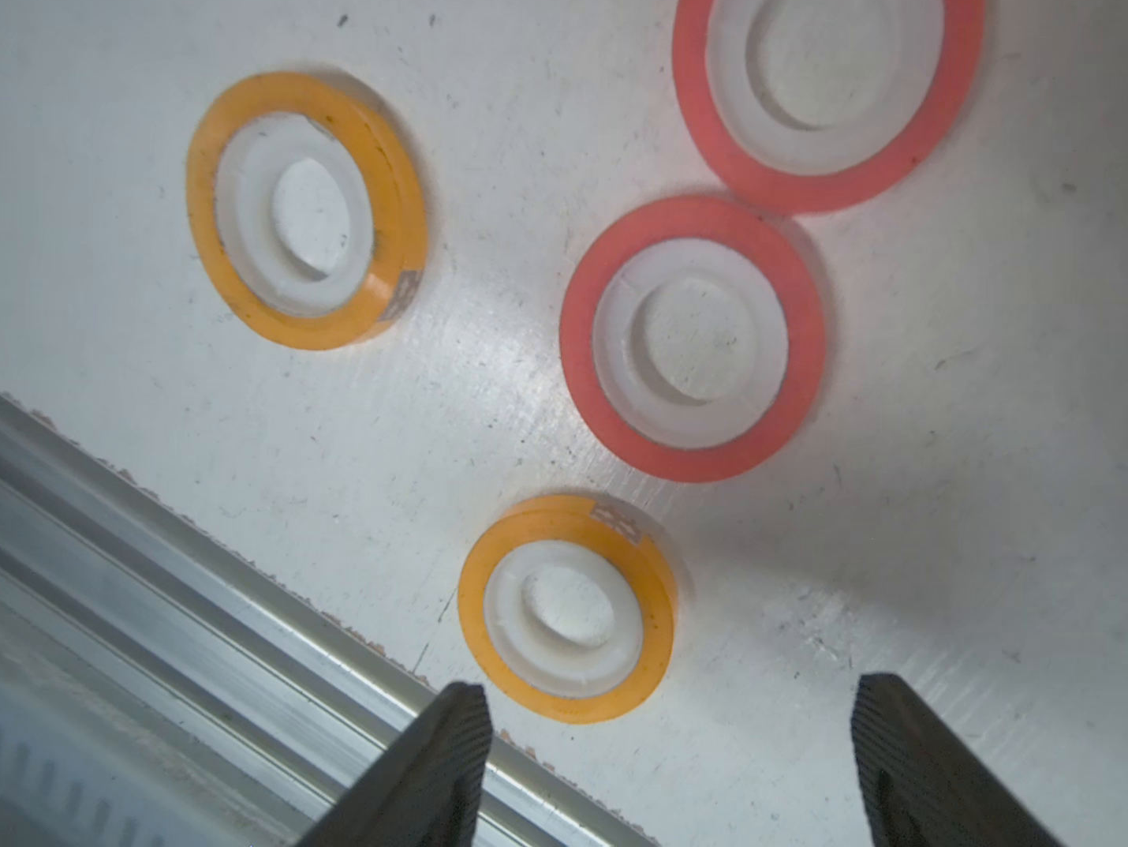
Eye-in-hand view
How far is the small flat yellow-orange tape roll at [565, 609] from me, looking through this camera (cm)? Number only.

13.2

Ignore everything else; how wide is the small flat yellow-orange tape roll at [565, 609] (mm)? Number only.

53

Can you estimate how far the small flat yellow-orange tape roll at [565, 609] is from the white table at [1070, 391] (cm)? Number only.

11.7

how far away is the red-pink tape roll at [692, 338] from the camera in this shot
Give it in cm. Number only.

11.1

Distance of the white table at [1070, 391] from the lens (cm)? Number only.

10.3

